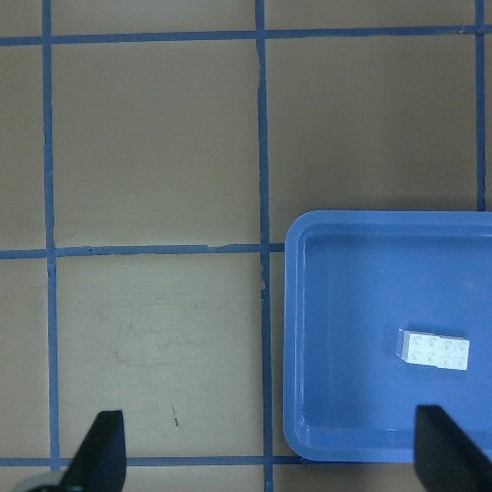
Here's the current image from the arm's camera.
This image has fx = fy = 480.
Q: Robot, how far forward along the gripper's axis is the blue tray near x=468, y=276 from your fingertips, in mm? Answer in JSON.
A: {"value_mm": 370}
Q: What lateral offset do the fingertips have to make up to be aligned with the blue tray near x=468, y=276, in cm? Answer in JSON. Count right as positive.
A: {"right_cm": 25.1}
